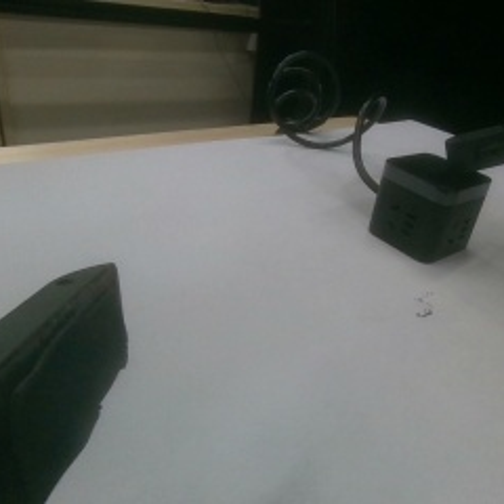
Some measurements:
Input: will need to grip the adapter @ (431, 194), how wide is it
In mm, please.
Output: I'd put it at 74 millimetres.
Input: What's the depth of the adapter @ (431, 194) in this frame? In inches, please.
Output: About 11.7 inches from the camera.
